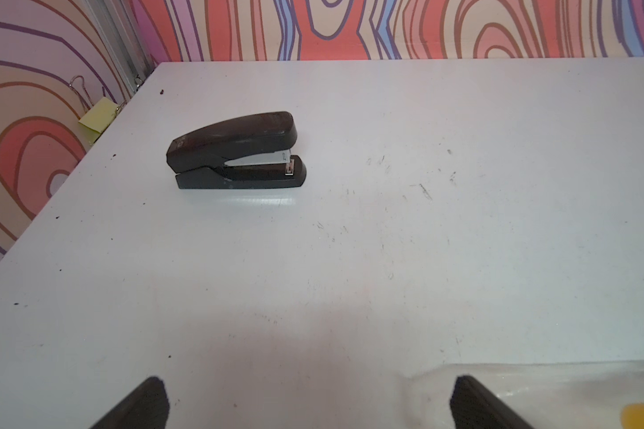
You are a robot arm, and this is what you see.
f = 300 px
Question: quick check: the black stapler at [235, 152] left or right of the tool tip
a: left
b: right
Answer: a: left

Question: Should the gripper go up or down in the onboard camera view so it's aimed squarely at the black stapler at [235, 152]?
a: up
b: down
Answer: a: up

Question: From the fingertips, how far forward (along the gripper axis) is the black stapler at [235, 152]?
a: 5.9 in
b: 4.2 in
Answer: a: 5.9 in

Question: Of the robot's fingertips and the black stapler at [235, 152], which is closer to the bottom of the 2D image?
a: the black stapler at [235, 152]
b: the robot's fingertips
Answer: b: the robot's fingertips

